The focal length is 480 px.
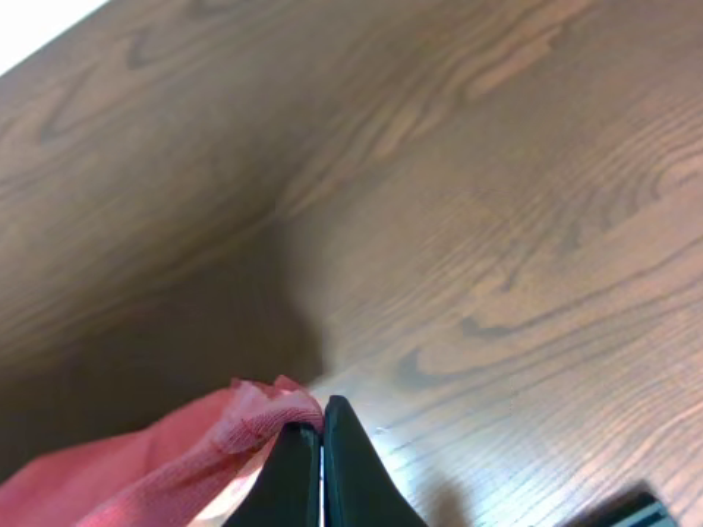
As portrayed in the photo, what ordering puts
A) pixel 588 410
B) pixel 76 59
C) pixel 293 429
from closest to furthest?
pixel 293 429 → pixel 588 410 → pixel 76 59

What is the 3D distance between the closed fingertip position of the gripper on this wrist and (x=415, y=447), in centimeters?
39.4

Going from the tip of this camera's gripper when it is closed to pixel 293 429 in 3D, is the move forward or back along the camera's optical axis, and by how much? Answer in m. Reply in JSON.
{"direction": "back", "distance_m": 0.018}

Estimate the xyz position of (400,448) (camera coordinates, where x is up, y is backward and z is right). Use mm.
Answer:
(-177, -458, 46)

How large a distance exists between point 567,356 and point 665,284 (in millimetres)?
111

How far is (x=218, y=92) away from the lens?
51.8 cm

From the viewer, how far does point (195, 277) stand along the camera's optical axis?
0.495 m

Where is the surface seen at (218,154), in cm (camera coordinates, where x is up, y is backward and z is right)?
(11.9, -50.9, -14.5)

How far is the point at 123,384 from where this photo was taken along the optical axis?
488 mm

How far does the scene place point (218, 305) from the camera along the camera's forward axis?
48.9 centimetres

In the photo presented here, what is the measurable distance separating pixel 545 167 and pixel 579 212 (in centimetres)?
5.4

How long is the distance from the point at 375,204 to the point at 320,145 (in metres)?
0.087

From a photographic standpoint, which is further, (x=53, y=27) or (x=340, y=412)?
(x=53, y=27)

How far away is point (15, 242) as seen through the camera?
1.700ft

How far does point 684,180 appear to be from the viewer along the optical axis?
46.5cm

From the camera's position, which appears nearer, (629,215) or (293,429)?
(293,429)

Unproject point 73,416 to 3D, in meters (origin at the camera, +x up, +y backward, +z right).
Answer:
(-0.165, -0.488, -0.298)

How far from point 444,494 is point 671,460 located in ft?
0.657

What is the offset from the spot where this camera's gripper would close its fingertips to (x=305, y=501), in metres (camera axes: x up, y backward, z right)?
(0.005, 0.036, 0.001)

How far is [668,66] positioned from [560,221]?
0.185 m

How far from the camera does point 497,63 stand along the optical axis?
0.494 m

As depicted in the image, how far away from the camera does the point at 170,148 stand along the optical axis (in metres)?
0.515

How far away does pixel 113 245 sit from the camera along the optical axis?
0.508 meters

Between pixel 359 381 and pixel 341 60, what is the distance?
33.7 centimetres

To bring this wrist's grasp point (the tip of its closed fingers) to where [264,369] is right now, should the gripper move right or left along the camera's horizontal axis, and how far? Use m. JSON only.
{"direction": "left", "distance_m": 0.082}

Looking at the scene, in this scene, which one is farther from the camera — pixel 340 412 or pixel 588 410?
pixel 588 410

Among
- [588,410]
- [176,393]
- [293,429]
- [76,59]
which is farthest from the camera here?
[76,59]
